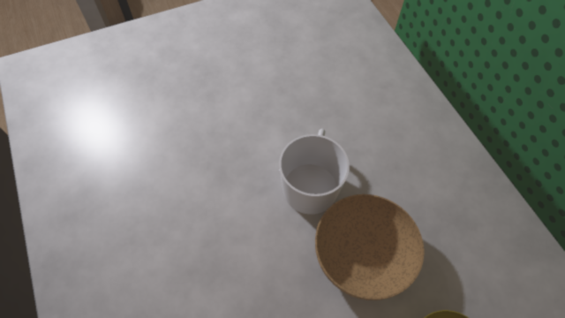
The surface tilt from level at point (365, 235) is 0°.
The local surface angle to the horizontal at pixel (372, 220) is 36°.
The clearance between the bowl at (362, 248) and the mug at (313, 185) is 0.8 centimeters.
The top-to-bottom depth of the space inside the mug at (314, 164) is 7.4 centimeters.
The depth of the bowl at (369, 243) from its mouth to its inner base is 4.6 centimeters.
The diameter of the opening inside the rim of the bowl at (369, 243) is 14.1 centimeters.
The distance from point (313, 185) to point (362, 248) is 12.0 centimeters.
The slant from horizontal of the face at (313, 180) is 0°.
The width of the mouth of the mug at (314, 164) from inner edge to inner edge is 9.2 centimeters.
